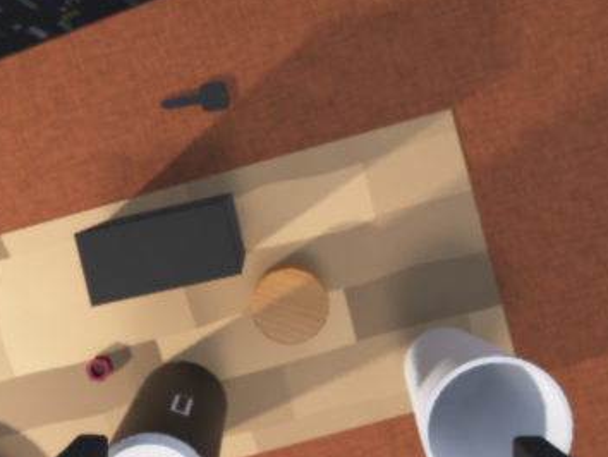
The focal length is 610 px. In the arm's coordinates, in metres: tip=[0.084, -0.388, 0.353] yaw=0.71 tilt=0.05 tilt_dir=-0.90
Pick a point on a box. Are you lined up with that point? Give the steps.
Box: at (162, 249)
Going straight down, the gripper lands at: (281, 250)
Offset right in the image ≈ -0.073 m
Offset up in the image ≈ 0.011 m
Image right, in the arm's axes = (cos(yaw), sin(yaw)) = (cos(0.71), sin(0.71)) = (0.758, 0.652)
Image up, in the arm's axes = (-sin(yaw), cos(yaw)) = (-0.652, 0.758)
Move = offset right · image right + offset up · image up = -0.073 · (0.758, 0.652) + 0.011 · (-0.652, 0.758) = (-0.063, -0.039) m
New position = tip + move = (0.084, -0.388) + (-0.063, -0.039) = (0.021, -0.427) m
Length of the move = √((-0.063)² + (-0.039)²) = 0.074 m
Lined up (within 0.02 m)? 0.074 ≥ 0.02, so no
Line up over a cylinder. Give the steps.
Cylinder: at (289, 303)
Going straight down, the gripper lands at: (281, 250)
Offset right in the image ≈ 0.005 m
Offset up in the image ≈ -0.033 m
Image right, in the arm's axes = (cos(yaw), sin(yaw)) = (cos(0.71), sin(0.71)) = (0.758, 0.652)
Image up, in the arm's axes = (-sin(yaw), cos(yaw)) = (-0.652, 0.758)
Move = offset right · image right + offset up · image up = 0.005 · (0.758, 0.652) + (-0.033) · (-0.652, 0.758) = (0.025, -0.022) m
New position = tip + move = (0.084, -0.388) + (0.025, -0.022) = (0.109, -0.410) m
Length of the move = √(0.025² + (-0.022)²) = 0.033 m
Lined up before the move (within 0.02 m)? 0.033 ≥ 0.02, so no
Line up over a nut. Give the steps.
Nut: at (98, 375)
Going straight down, the gripper lands at: (281, 250)
Offset right in the image ≈ -0.131 m
Offset up in the image ≈ -0.091 m
Image right, in the arm's axes = (cos(yaw), sin(yaw)) = (cos(0.71), sin(0.71)) = (0.758, 0.652)
Image up, in the arm's axes = (-sin(yaw), cos(yaw)) = (-0.652, 0.758)
Move = offset right · image right + offset up · image up = -0.131 · (0.758, 0.652) + (-0.091) · (-0.652, 0.758) = (-0.040, -0.154) m
New position = tip + move = (0.084, -0.388) + (-0.040, -0.154) = (0.044, -0.542) m
Length of the move = √((-0.040)² + (-0.154)²) = 0.159 m
Lined up before the move (within 0.02 m)? 0.159 ≥ 0.02, so no
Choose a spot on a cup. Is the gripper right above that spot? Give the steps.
Cup: at (480, 409)
Going straight down, the gripper lands at: (281, 250)
Offset right in the image ≈ 0.136 m
Offset up in the image ≈ -0.107 m
Image right, in the arm's axes = (cos(yaw), sin(yaw)) = (cos(0.71), sin(0.71)) = (0.758, 0.652)
Image up, in the arm's axes = (-sin(yaw), cos(yaw)) = (-0.652, 0.758)
Move = offset right · image right + offset up · image up = 0.136 · (0.758, 0.652) + (-0.107) · (-0.652, 0.758) = (0.173, 0.008) m
New position = tip + move = (0.084, -0.388) + (0.173, 0.008) = (0.257, -0.380) m
Length of the move = √(0.173² + 0.008²) = 0.173 m
Lined up (within 0.02 m)? 0.173 ≥ 0.02, so no
